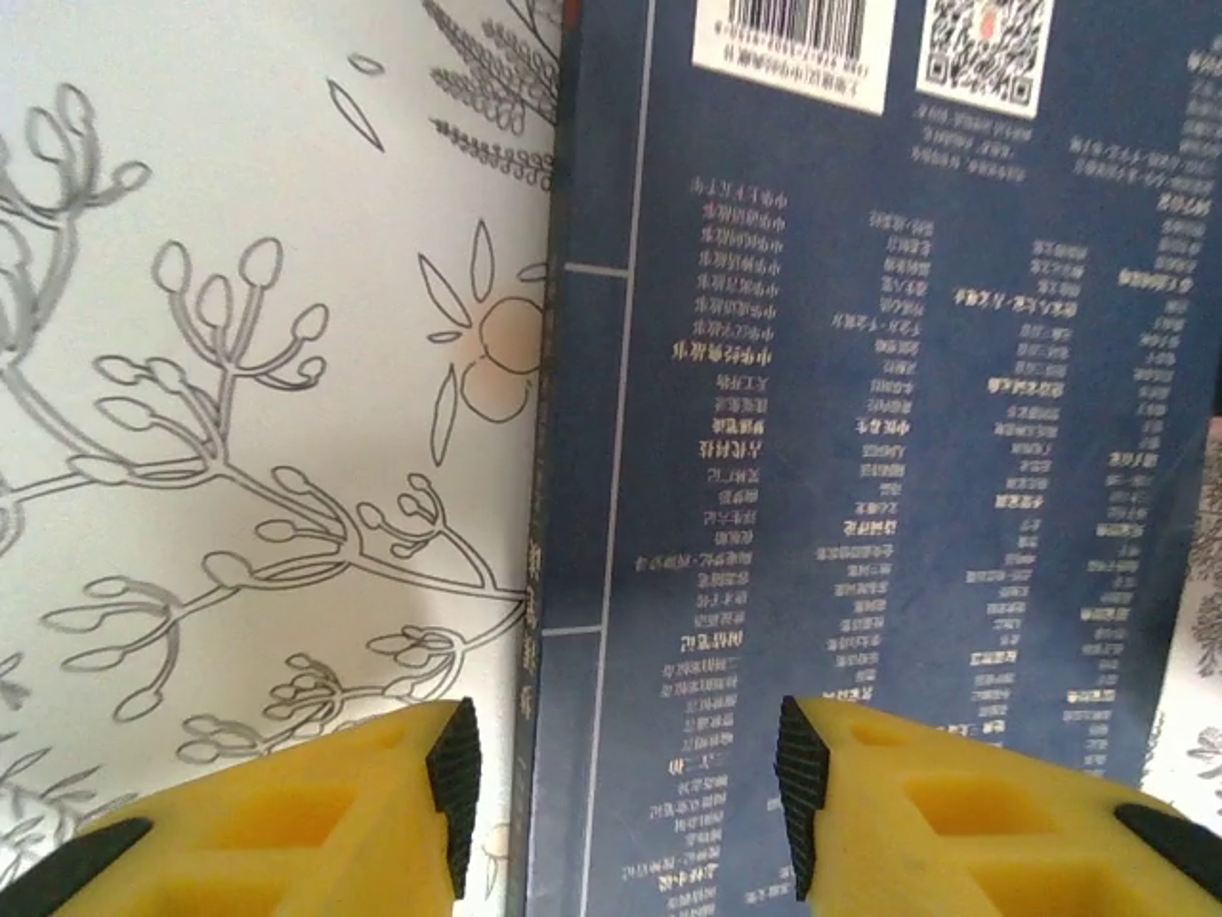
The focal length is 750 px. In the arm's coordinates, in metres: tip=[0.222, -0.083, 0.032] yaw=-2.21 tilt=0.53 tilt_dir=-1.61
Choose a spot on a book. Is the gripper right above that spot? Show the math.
Book: at (860, 440)
Going straight down, the gripper lands at: (588, 687)
Gap right in the image ~ 0.047 m
Gap up in the image ~ 0.032 m
Image right, in the arm's axes = (cos(yaw), sin(yaw)) = (cos(-2.21), sin(-2.21)) = (-0.597, -0.803)
Image up, in the arm's axes = (-sin(yaw), cos(yaw)) = (0.803, -0.597)
Move = gap right * image right + gap up * image up = 0.047 * (-0.597, -0.803) + 0.032 * (0.803, -0.597) = (-0.002, -0.057) m
New position = tip + move = (0.222, -0.083) + (-0.002, -0.057) = (0.220, -0.140) m
Length of the move = sqrt((-0.002)**2 + (-0.057)**2) = 0.057 m
Lined up (within 0.02 m)? 0.057 >= 0.02, so no
